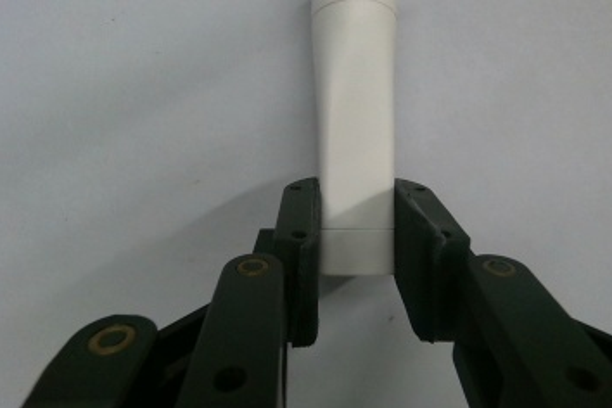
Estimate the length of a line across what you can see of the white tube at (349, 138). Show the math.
Physical span ~ 1.9 cm
Edge pixels: (318, 138), (393, 138)
Apparent span = 393 - 318 = 75 px
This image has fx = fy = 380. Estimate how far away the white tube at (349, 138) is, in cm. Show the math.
Distance from the camera = focal length * physical span / apparent span = 380 * 1.9 / 75 = 9.6 cm
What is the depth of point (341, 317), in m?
0.115
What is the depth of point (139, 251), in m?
0.106
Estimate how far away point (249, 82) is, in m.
0.115
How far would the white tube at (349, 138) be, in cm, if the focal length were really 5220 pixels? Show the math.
Distance from the camera = focal length * physical span / apparent span = 5220 * 1.9 / 75 = 132.2 cm
